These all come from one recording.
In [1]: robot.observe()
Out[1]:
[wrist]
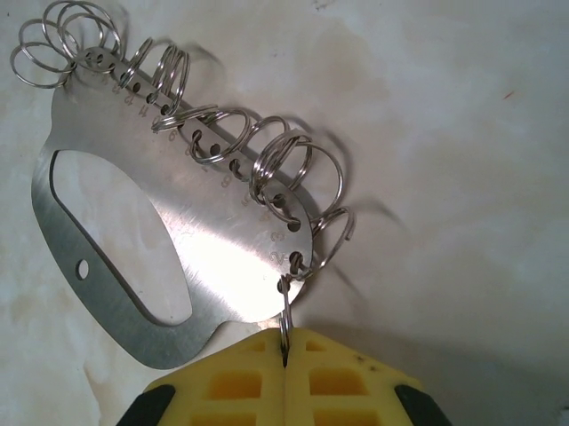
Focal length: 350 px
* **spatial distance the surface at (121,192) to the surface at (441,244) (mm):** 114
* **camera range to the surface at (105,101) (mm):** 146
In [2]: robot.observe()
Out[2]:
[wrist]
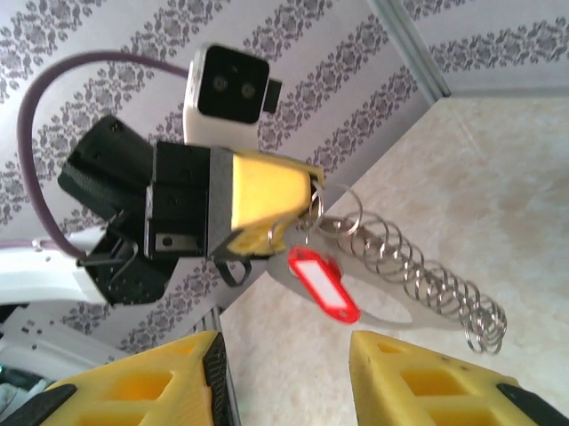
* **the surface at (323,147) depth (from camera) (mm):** 796
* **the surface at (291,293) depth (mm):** 667
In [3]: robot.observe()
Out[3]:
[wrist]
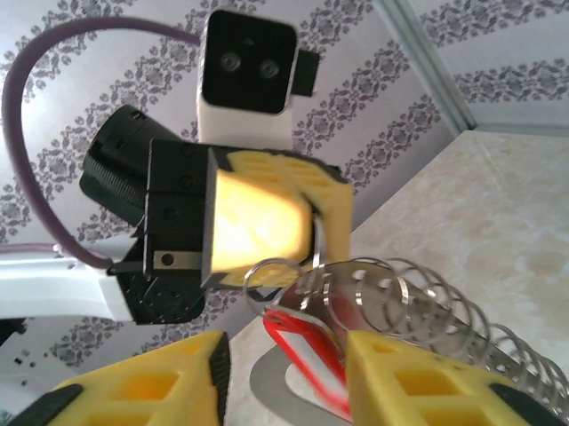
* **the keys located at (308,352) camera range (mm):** 108
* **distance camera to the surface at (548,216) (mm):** 439
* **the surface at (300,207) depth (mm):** 100
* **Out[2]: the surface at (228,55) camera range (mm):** 207
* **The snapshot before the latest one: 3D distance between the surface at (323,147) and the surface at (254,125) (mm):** 585
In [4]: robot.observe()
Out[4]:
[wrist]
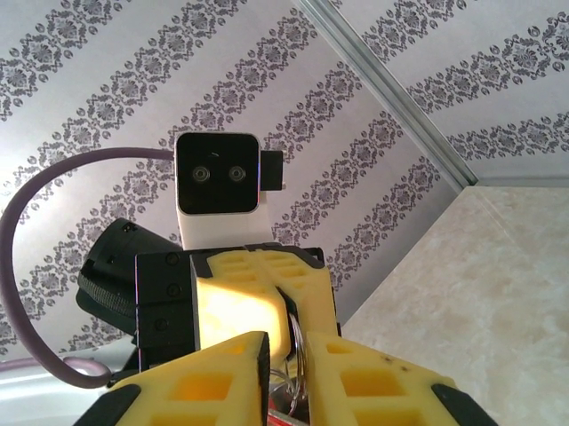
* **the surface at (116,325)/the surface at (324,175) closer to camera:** surface at (116,325)
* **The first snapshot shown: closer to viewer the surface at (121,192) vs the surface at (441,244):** surface at (441,244)
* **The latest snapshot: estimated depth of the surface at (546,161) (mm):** 572
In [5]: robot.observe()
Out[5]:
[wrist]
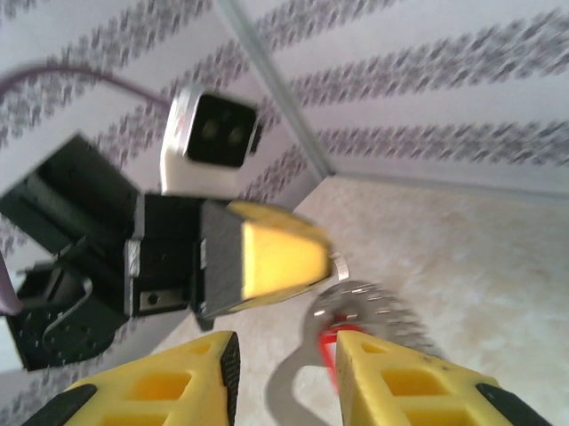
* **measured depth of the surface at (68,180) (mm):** 223
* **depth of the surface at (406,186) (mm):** 667
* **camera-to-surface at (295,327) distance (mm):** 549
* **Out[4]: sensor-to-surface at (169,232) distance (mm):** 673
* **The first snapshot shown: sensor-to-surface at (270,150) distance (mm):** 106
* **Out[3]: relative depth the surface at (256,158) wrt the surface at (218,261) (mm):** 28
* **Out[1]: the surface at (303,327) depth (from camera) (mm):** 97
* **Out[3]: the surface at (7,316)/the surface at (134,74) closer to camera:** surface at (7,316)
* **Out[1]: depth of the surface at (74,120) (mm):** 154
